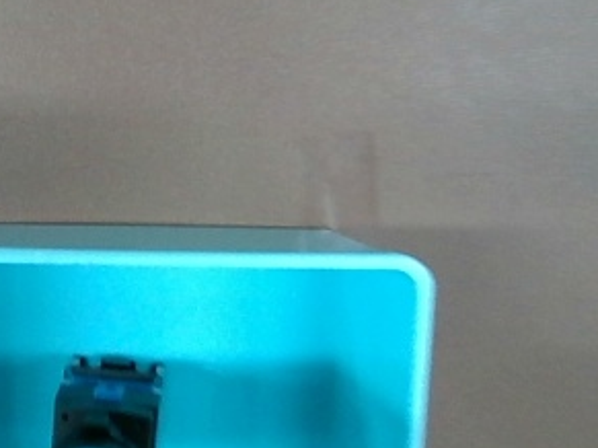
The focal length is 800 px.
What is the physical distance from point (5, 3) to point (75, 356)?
113 mm

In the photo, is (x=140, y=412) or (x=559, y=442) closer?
(x=140, y=412)

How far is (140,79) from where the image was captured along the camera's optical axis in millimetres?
238

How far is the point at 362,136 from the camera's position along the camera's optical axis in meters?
0.250

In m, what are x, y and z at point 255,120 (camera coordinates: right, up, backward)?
(-0.014, 0.032, -0.245)

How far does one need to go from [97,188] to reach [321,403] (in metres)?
0.100

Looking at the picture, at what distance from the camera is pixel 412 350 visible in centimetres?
19.1

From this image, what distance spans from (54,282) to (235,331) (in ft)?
0.196

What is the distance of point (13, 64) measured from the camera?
0.761 feet

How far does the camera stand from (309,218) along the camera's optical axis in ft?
0.829

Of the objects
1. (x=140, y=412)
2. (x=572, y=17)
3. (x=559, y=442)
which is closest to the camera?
(x=140, y=412)

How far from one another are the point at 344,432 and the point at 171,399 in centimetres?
5.6

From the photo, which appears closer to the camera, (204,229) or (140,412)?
(140,412)

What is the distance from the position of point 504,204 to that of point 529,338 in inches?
1.76

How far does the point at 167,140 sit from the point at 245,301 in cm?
5.6

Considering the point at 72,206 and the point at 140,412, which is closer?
the point at 140,412

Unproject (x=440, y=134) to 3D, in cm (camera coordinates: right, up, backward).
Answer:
(4.2, 2.8, -25.4)

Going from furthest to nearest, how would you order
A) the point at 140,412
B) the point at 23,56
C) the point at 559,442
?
the point at 559,442, the point at 23,56, the point at 140,412

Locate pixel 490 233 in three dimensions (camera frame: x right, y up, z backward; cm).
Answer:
(5.9, -0.3, -26.1)

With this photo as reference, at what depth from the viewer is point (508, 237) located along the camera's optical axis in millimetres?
262

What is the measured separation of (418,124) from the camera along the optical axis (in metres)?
0.252

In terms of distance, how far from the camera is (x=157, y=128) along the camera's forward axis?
241 millimetres

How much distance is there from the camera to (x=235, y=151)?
0.246 metres
